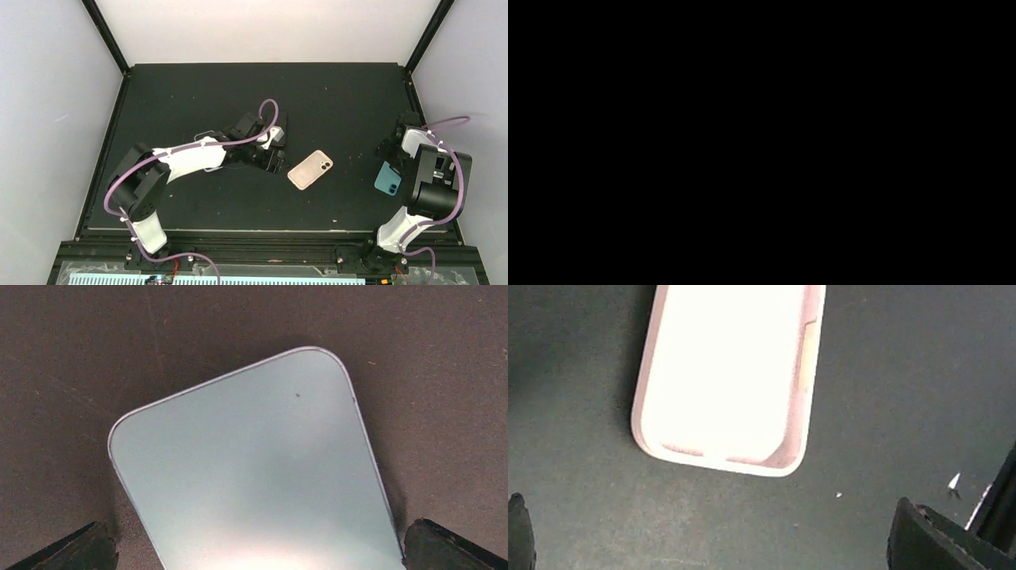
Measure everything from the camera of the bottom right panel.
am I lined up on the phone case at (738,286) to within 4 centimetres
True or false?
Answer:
true
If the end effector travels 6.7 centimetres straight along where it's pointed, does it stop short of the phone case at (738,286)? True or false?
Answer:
true
